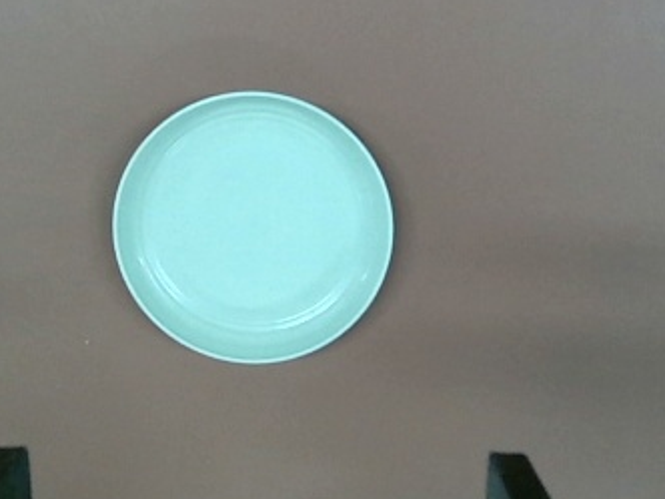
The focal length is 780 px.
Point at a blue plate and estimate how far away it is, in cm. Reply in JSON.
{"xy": [253, 215], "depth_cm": 56.8}
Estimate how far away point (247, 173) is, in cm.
56.2
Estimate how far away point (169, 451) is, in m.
0.611
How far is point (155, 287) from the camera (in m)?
0.571
